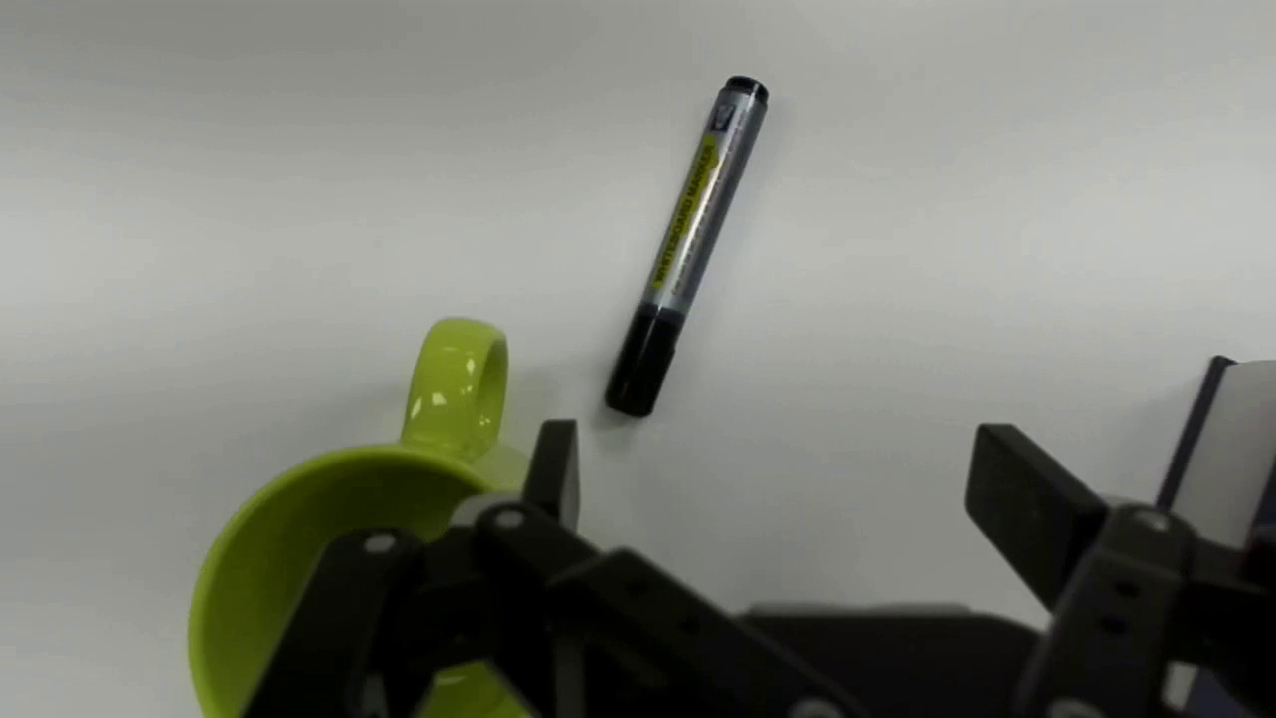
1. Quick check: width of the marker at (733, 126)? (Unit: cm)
1.8 cm
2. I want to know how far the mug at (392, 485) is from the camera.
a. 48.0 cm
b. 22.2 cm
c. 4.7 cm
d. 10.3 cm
b. 22.2 cm
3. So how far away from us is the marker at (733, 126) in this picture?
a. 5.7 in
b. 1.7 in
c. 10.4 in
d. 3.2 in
c. 10.4 in
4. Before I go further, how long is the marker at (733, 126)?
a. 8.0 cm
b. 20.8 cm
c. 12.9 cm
c. 12.9 cm
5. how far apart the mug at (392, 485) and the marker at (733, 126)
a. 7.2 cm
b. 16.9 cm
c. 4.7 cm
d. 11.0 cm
b. 16.9 cm
